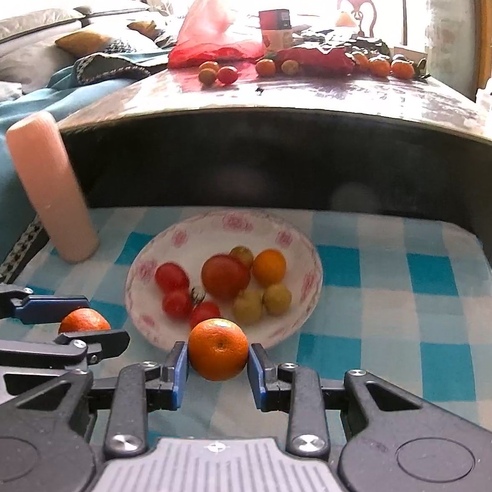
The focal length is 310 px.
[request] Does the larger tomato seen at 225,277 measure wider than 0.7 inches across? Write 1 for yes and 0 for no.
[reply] 1
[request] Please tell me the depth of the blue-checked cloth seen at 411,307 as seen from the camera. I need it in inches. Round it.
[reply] Roughly 10 inches from the viewpoint.
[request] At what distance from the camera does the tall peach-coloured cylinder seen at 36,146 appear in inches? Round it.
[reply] 10 inches.
